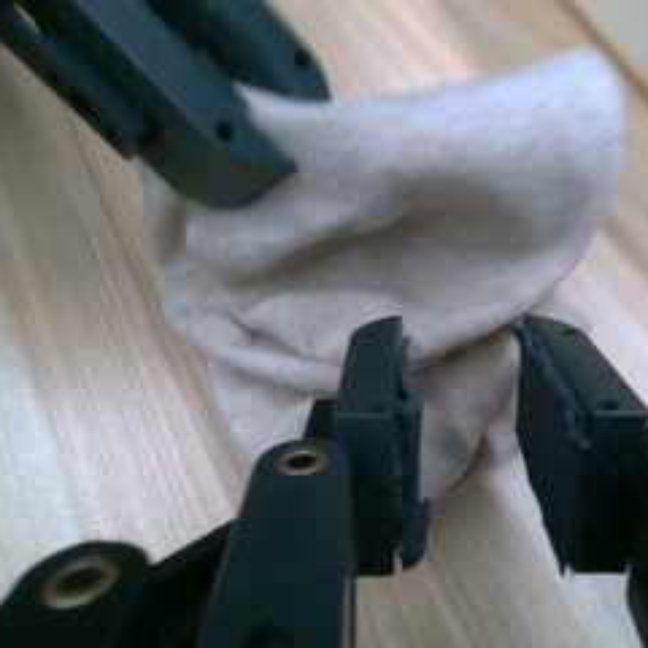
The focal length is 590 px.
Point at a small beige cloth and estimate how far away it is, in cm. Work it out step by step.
Position in the image: (430, 220)
Opposite edges: (167, 313), (570, 265)
Size in the image = √((570 − 167)² + (313 − 265)²) = 406 px
Actual size ≈ 7.4 cm
Depth = focal length × actual size ÷ size in the image = 590 × 7.4 ÷ 406 = 10.8 cm
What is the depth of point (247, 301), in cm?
10.2
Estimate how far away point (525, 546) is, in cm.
11.7
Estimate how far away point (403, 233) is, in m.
0.101
